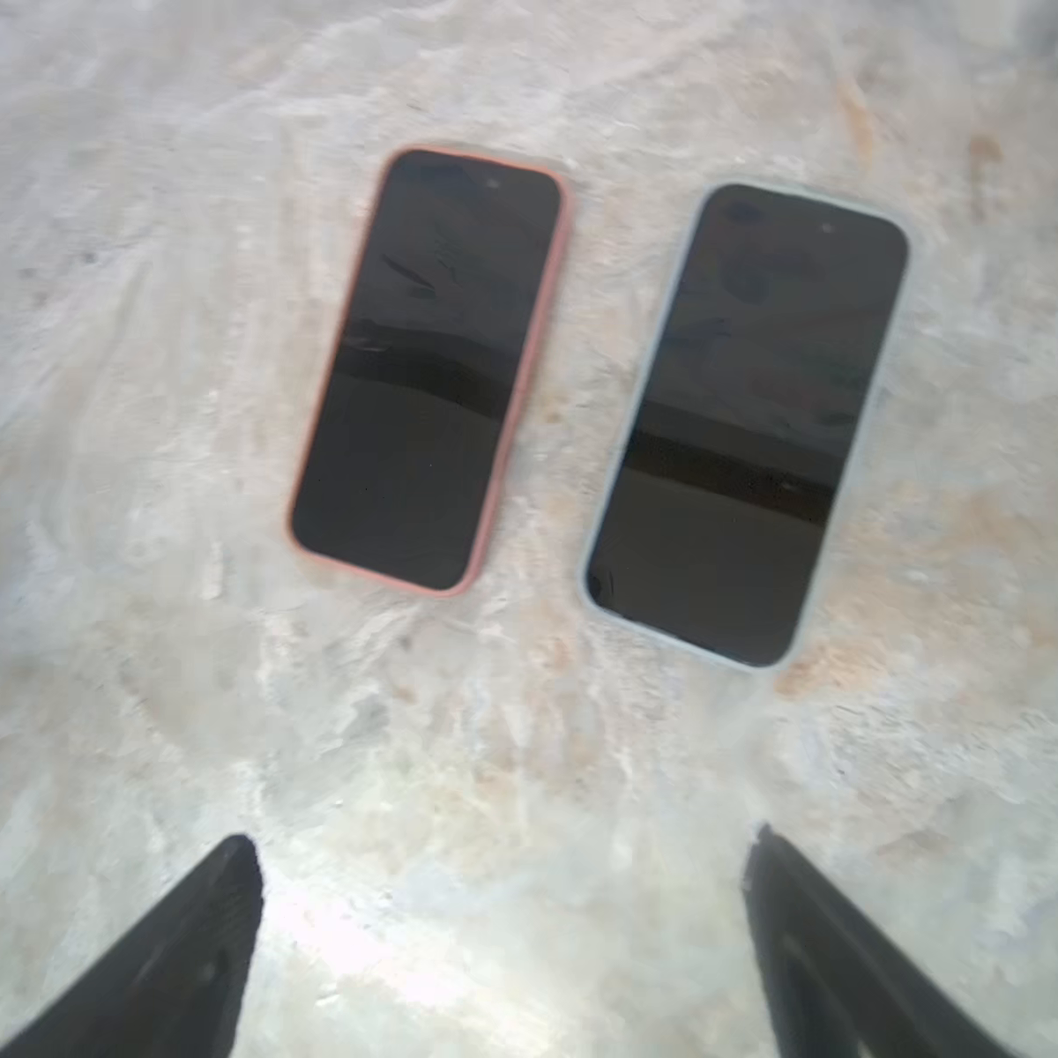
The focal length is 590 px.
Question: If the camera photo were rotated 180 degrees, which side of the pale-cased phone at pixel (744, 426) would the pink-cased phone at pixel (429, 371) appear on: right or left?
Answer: right

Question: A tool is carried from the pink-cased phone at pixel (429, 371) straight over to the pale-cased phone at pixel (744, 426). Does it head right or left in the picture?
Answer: right

